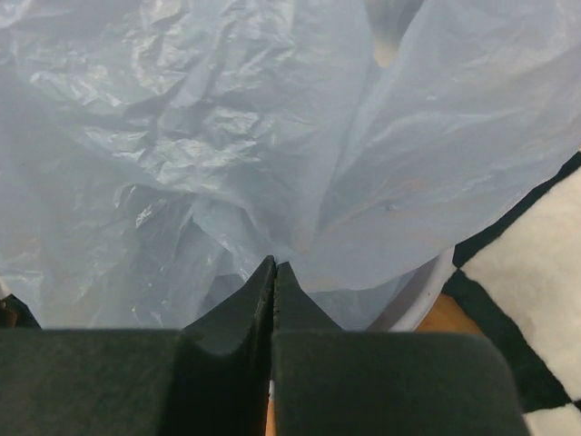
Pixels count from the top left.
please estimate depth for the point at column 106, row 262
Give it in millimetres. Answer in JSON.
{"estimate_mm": 197}
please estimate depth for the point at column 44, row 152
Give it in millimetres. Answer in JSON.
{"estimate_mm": 188}
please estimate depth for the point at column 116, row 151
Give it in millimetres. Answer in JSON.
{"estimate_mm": 186}
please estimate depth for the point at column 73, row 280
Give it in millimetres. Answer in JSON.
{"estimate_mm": 194}
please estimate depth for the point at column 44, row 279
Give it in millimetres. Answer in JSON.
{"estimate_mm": 190}
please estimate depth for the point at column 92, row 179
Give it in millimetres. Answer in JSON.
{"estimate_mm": 192}
